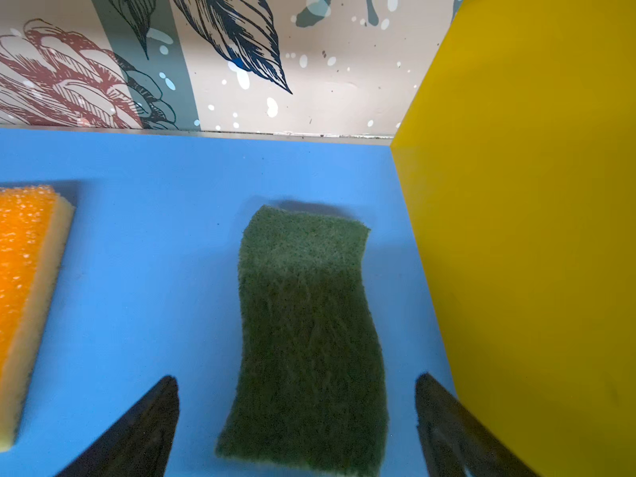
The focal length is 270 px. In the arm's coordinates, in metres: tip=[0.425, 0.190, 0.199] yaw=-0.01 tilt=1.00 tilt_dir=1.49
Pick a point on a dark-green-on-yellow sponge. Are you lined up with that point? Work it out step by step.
Dark-green-on-yellow sponge: pixel (308, 411)
Going straight down, the gripper lands at: (293, 391)
Error right in the image: about 0.007 m
Error up in the image: about -0.006 m
Image right, in the arm's axes = (cos(yaw), sin(yaw)) = (cos(-0.01), sin(-0.01)) = (1.000, -0.010)
Image up, in the arm's axes = (-sin(yaw), cos(yaw)) = (0.010, 1.000)
Move = error right * image right + error up * image up = 0.007 * (1.000, -0.010) + (-0.006) * (0.010, 1.000) = (0.007, -0.006) m
Target = tip + move = (0.425, 0.190) + (0.007, -0.006) = (0.432, 0.184) m
Length of the move = sqrt(0.007^2 + (-0.006)^2) = 0.009 m
Lined up (within 0.02 m)? 0.009 < 0.02, so yes
